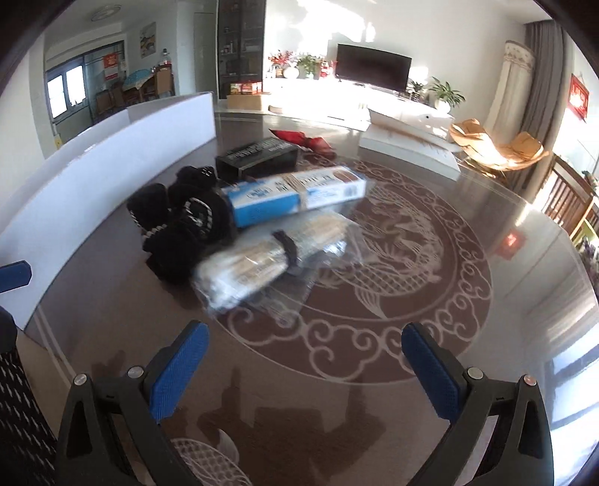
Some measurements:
The z-distance from the camera to the surface at <264, 193> is eight inches.
The surface at <329, 270> lies at roughly eight inches from the camera.
The straight-line distance between the surface at <264, 193> and the surface at <347, 303> is five inches.
The distance between the lens and the surface at <347, 303> is seven inches.
Along the camera's viewing axis, the surface at <221, 130> is seventeen inches out.
Of the surface at <269, 99> and the surface at <291, 337>, the camera is closer to the surface at <291, 337>.
